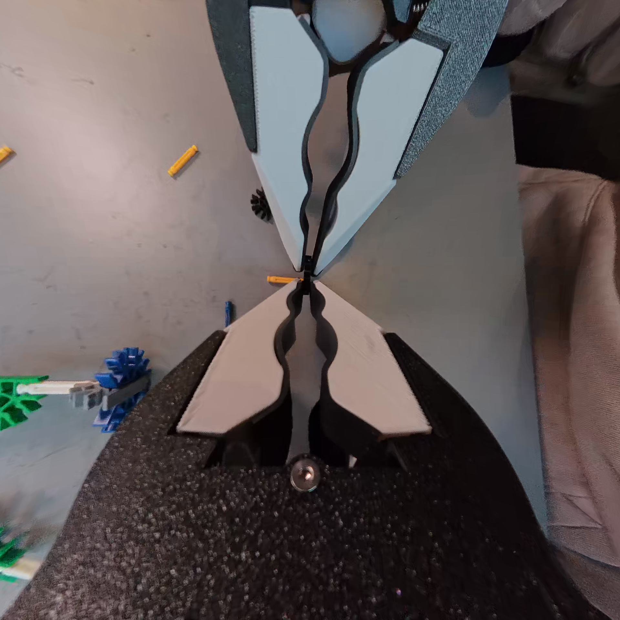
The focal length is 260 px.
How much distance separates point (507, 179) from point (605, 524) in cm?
23.3

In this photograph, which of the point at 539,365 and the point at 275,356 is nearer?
the point at 275,356

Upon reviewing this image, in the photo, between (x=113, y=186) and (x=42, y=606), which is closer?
(x=42, y=606)

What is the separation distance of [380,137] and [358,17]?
4.1 cm

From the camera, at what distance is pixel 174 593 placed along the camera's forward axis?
38 mm

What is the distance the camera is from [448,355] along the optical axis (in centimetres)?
17.0

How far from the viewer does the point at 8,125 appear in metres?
0.158

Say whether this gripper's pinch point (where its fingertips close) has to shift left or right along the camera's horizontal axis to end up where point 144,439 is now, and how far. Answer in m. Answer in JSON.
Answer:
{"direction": "left", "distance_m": 0.039}

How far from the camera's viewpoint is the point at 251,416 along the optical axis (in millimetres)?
67

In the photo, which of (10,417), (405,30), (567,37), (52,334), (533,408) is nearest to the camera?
(405,30)

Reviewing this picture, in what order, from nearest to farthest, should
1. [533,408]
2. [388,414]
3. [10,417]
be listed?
1. [388,414]
2. [10,417]
3. [533,408]

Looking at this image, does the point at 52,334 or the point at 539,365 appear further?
the point at 539,365

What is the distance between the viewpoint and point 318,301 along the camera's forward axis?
0.398 feet

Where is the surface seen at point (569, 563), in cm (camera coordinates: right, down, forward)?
(17.0, 16.6, 17.1)

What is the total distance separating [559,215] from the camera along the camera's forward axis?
20.1cm

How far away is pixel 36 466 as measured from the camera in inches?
5.06

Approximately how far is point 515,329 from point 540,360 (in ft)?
0.099

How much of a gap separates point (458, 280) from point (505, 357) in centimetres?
6.0

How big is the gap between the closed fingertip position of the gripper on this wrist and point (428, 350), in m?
0.089

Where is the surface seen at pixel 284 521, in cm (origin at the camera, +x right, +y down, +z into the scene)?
(-0.4, 3.7, 4.6)

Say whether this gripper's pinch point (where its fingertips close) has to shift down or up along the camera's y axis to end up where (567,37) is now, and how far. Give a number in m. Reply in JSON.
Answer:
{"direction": "up", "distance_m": 0.202}

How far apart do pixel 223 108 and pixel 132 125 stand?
6.0cm

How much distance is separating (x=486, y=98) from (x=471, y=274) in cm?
15.5

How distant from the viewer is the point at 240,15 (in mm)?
82

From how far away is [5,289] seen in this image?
0.141 meters

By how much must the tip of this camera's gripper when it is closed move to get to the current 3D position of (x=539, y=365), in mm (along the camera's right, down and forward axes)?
(162, 54, 31)

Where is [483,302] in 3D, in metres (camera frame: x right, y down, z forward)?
(0.120, -0.005, 0.181)
